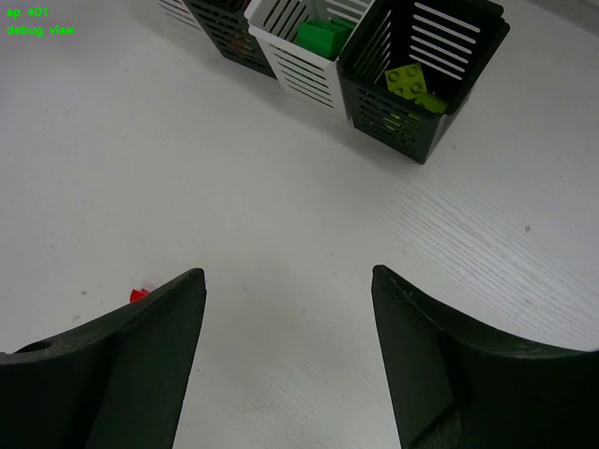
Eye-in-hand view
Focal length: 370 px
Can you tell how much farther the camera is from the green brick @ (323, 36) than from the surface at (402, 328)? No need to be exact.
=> ~0.19 metres
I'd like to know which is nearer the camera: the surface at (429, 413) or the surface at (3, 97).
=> the surface at (429, 413)
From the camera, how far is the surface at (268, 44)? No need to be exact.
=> ~0.28 metres
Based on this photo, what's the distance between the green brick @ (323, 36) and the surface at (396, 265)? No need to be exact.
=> ~0.20 metres
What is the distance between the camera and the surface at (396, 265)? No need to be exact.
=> ~0.33 metres
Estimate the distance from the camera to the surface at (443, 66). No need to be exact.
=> ~0.31 metres
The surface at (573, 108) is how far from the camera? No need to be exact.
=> ~0.31 metres
